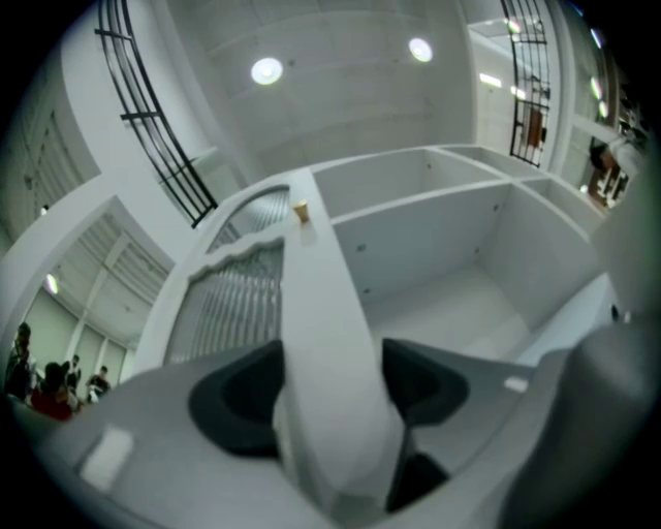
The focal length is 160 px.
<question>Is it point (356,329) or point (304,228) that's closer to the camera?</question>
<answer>point (356,329)</answer>
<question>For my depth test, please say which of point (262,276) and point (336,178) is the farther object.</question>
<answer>point (336,178)</answer>
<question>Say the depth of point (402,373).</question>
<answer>6.1 cm</answer>
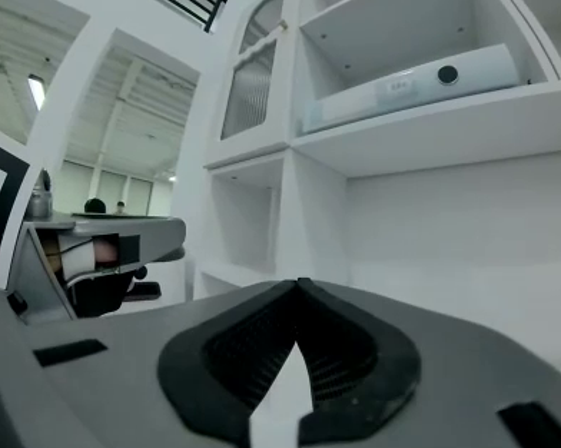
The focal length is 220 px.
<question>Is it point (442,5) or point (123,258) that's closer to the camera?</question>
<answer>point (123,258)</answer>
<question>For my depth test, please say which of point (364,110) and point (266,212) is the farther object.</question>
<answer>point (266,212)</answer>
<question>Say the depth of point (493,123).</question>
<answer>18.8 cm</answer>
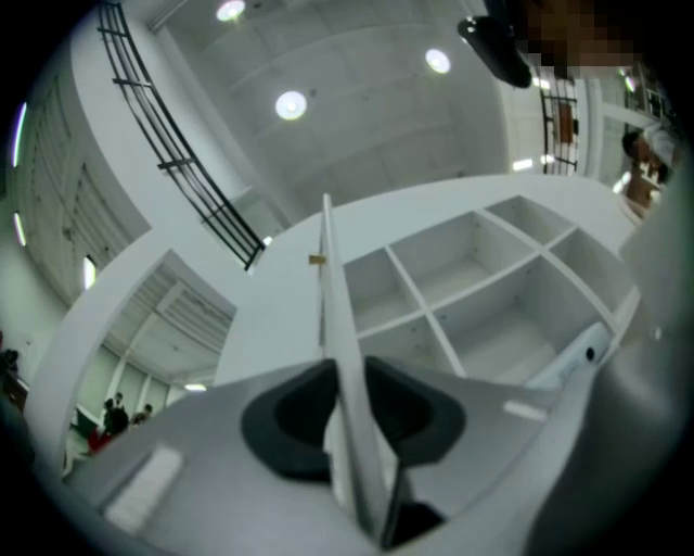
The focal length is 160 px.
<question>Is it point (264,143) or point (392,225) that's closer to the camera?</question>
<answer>point (392,225)</answer>
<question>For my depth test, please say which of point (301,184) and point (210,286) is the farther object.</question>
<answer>point (301,184)</answer>
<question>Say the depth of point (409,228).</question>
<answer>100.6 cm</answer>
